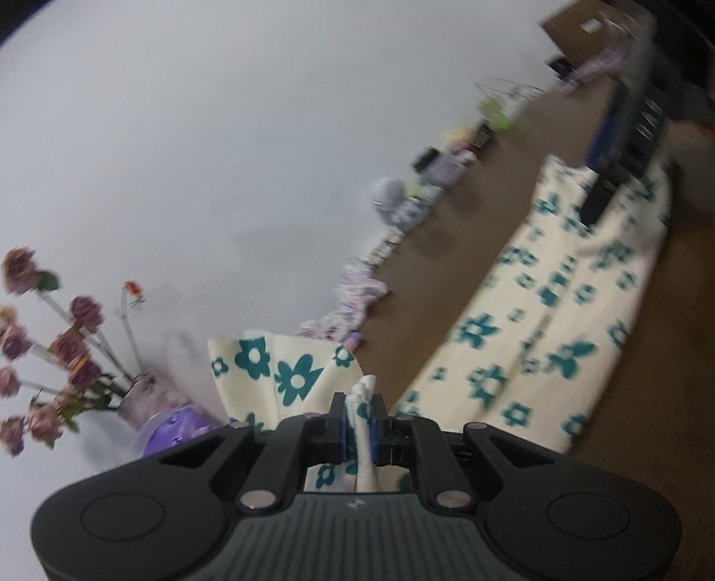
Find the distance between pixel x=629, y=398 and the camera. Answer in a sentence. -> From where the picture was taken, pixel x=629, y=398 is about 11.5 centimeters away.
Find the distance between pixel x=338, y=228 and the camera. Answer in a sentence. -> From where the picture was taken, pixel x=338, y=228 is about 74.3 centimeters away.
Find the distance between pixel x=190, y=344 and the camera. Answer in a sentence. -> From where the picture was taken, pixel x=190, y=344 is about 65.4 centimeters away.
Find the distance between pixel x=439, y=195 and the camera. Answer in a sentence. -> From where the picture was taken, pixel x=439, y=195 is about 73.4 centimeters away.
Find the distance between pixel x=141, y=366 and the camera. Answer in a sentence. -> From where the picture was taken, pixel x=141, y=366 is about 61.8 centimeters away.
